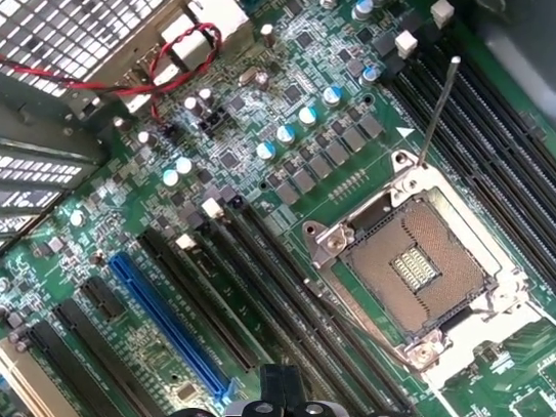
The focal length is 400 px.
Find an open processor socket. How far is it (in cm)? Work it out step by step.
Pixel: (416, 264)
Opposite edges: (381, 304), (481, 221)
Apparent size = √((481 - 381)² + (304 - 221)²) = 130 px
Real size ≈ 6.3 cm
Distance = focal length × real size / apparent size = 400 × 6.3 / 130 = 19.4 cm
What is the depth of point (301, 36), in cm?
20.0
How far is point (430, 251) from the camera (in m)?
0.198
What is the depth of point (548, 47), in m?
0.166
